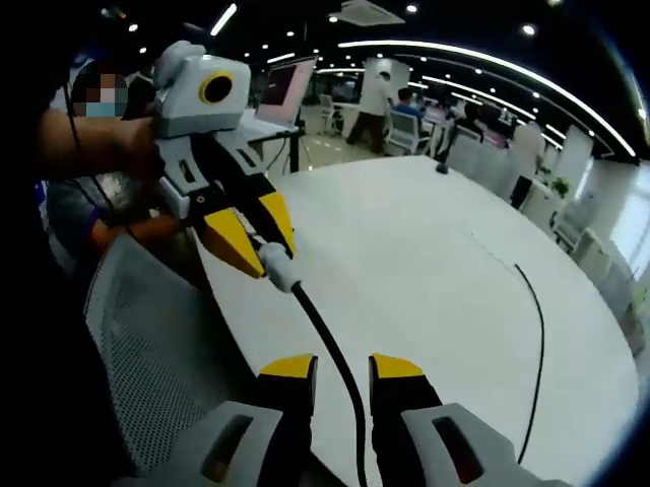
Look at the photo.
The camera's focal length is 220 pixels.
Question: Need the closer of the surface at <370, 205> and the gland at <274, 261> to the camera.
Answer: gland at <274, 261>

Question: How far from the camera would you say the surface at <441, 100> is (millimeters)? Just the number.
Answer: 2748

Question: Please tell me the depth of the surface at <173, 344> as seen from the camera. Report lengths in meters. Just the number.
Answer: 0.179

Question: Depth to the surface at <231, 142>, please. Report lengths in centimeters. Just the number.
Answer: 15.0

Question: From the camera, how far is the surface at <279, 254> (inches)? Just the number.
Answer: 5.2

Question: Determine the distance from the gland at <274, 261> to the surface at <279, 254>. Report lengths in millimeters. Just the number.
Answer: 6

